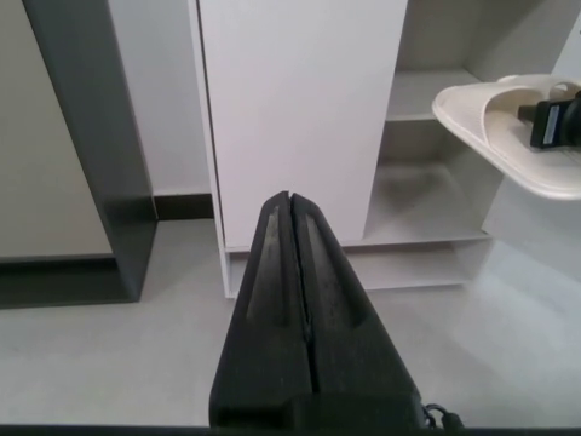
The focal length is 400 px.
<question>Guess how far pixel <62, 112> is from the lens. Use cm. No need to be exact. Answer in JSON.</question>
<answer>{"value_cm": 55}</answer>
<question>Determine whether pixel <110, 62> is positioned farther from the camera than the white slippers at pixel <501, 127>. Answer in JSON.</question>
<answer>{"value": true}</answer>
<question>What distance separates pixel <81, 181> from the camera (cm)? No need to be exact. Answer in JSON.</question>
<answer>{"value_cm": 62}</answer>
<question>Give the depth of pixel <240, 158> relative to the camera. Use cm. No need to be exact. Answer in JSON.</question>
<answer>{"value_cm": 63}</answer>
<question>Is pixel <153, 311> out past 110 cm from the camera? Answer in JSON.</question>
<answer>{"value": false}</answer>
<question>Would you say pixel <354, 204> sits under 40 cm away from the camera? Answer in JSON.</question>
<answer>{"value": false}</answer>
